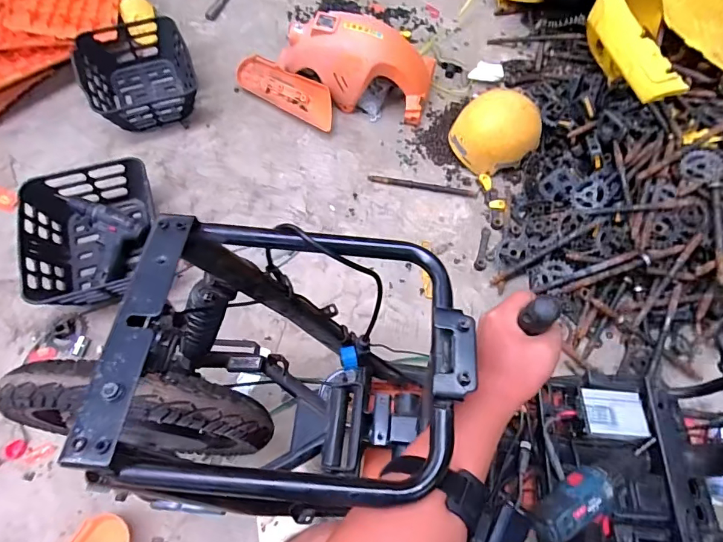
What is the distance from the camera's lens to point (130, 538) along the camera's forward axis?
0.80m

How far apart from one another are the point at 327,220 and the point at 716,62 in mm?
1149

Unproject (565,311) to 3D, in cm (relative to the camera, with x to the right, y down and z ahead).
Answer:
(49.8, 9.8, 107.1)

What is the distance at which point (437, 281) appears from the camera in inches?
15.34

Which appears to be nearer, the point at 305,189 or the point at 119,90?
the point at 305,189

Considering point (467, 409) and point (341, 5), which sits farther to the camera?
point (341, 5)

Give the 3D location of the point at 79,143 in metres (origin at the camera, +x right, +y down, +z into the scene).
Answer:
(-0.803, -0.365, 1.284)

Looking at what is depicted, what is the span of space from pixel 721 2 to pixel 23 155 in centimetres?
194.1

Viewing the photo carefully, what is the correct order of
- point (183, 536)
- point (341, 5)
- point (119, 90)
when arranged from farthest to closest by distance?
point (341, 5) > point (119, 90) > point (183, 536)

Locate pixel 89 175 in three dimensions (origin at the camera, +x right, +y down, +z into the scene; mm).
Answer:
(-653, -229, 1081)

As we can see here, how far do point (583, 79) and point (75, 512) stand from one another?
159.1cm

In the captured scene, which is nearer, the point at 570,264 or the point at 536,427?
the point at 536,427

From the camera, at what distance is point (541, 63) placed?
147.9 centimetres

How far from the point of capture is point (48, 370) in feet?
1.88

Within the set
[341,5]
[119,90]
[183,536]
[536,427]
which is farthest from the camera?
[341,5]

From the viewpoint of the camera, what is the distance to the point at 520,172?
1258mm

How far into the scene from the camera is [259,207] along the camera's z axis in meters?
1.16

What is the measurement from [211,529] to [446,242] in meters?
0.82

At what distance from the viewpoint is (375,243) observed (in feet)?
1.33

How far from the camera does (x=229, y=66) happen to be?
1454mm

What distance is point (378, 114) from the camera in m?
1.35

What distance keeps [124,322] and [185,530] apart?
26.33 inches

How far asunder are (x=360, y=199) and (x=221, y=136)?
46.0 centimetres
